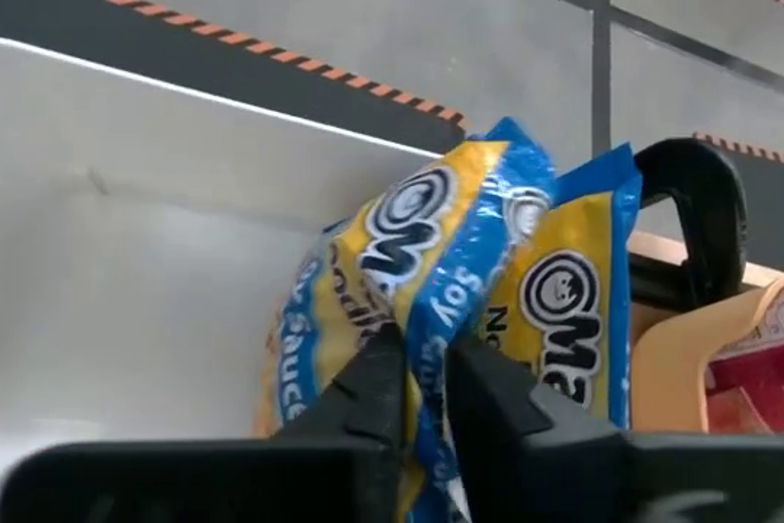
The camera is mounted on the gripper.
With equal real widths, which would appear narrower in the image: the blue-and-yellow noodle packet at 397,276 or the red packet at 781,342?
The red packet
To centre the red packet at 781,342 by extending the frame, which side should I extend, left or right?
Right
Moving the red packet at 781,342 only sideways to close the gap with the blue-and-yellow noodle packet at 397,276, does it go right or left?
Left
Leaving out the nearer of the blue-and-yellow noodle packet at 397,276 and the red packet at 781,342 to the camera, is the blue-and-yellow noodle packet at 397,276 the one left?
No
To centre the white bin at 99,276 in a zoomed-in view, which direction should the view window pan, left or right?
Left
